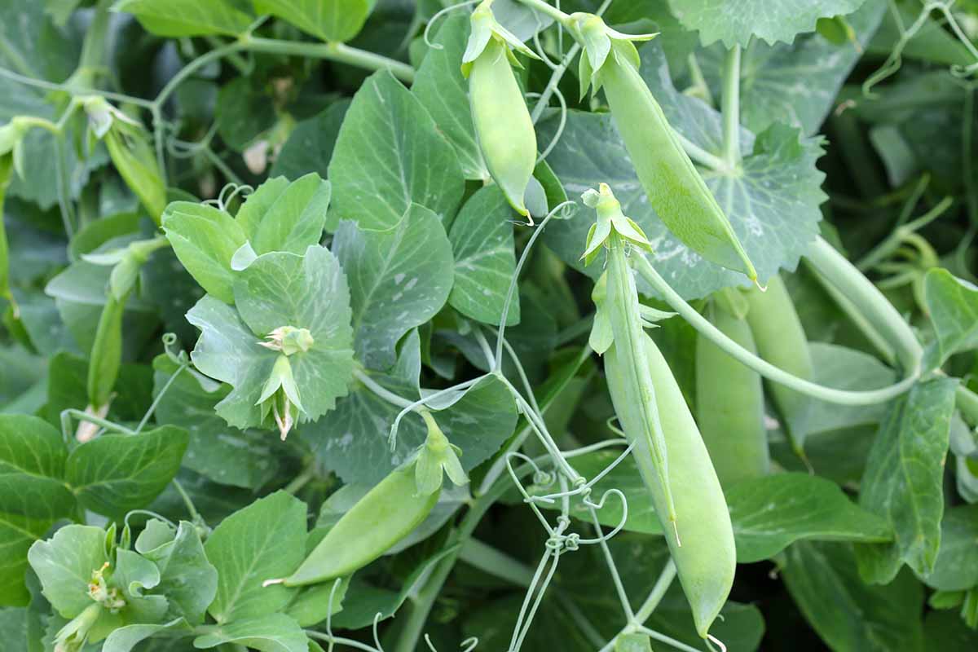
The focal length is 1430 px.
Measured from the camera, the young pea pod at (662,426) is 253 mm away.
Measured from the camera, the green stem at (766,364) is 284 mm away.
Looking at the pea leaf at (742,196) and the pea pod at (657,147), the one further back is the pea leaf.
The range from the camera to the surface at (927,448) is 307 mm.
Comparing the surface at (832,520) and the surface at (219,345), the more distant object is the surface at (832,520).
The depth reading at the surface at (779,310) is 336 mm.
